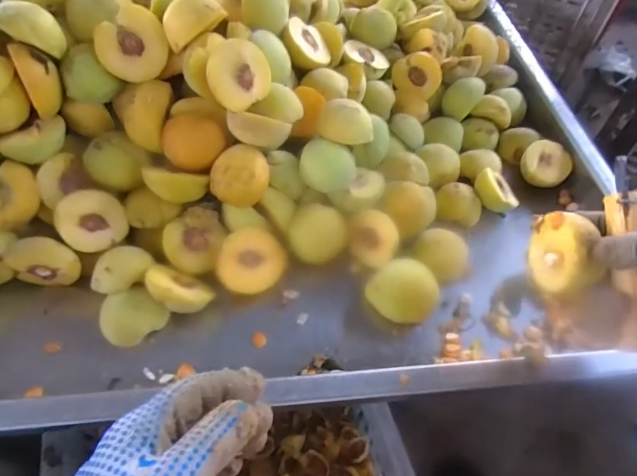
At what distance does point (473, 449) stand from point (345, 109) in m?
0.600

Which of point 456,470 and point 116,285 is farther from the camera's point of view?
point 456,470

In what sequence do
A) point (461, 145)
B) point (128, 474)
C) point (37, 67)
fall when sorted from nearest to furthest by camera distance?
point (128, 474)
point (37, 67)
point (461, 145)

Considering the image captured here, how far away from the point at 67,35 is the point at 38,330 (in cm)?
28.2

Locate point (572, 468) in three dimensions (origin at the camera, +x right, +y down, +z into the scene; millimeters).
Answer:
(402, 365, 692)

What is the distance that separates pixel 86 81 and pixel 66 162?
8.0 centimetres

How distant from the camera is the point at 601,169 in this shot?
0.502m

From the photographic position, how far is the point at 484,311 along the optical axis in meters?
0.439

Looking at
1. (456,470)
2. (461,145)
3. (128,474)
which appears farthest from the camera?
(456,470)

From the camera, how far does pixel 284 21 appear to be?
0.490 meters

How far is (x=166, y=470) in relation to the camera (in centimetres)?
22.2

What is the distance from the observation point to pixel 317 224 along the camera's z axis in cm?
44.0

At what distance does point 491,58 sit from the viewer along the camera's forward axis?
0.609 m

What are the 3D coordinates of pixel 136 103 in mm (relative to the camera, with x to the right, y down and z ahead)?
(-168, -125, 410)

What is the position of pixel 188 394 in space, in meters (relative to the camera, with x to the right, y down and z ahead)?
(-0.075, 0.091, 0.262)

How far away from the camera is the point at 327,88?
493 millimetres

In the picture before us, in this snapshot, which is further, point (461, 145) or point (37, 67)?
point (461, 145)

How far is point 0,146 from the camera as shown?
406 millimetres

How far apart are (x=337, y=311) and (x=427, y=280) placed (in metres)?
0.092

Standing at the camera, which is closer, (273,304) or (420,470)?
(273,304)

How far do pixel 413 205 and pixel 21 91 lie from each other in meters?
0.379

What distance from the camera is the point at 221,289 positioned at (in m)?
0.445

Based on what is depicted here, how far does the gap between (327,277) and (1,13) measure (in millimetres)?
367
